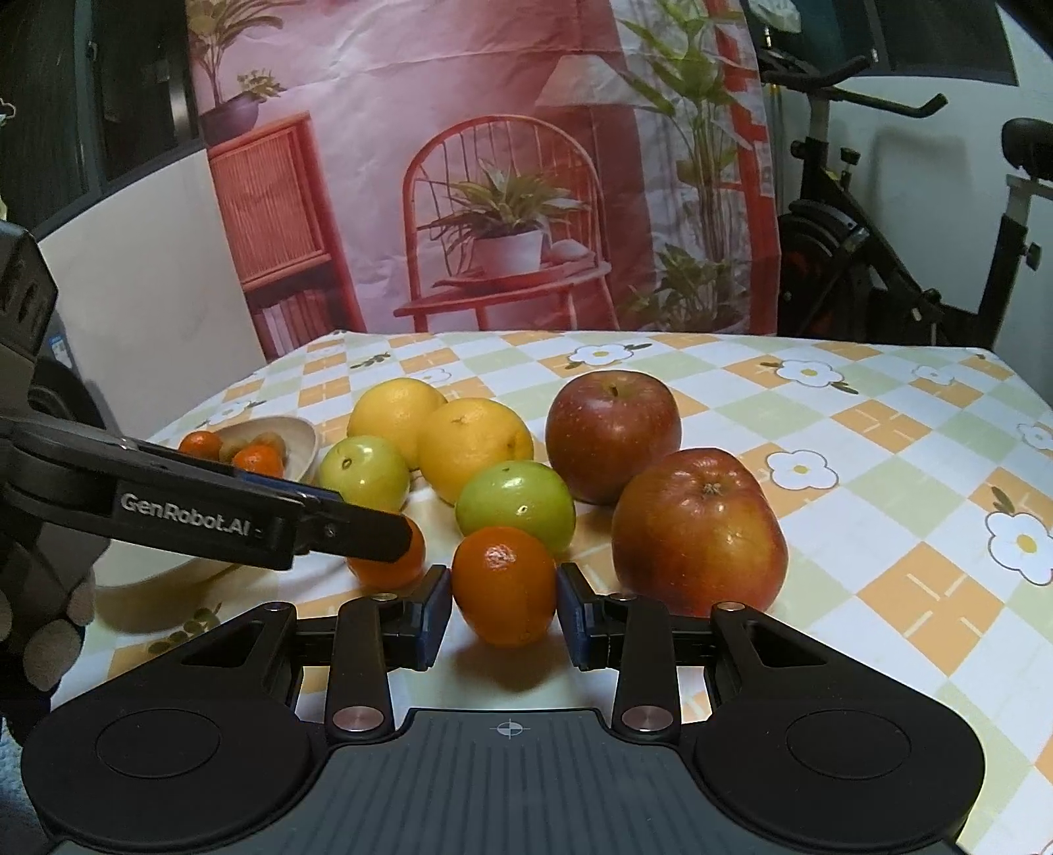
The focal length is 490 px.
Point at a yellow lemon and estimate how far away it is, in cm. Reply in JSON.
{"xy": [469, 435], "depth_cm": 22.2}
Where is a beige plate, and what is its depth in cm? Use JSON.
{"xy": [126, 565], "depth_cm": 24.4}
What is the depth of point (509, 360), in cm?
44.7
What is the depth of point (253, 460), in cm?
28.7
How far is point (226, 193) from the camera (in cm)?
70.4
